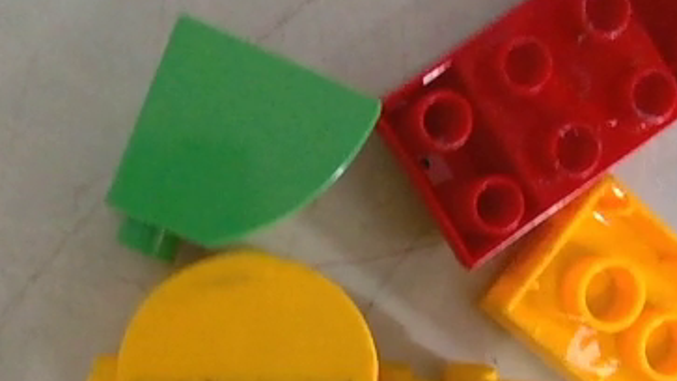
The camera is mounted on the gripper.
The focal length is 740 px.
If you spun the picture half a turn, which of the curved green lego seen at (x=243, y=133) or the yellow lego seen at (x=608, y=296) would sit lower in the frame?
the curved green lego

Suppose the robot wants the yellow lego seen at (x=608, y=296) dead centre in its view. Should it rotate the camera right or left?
right

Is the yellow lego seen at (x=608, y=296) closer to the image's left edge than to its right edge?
no

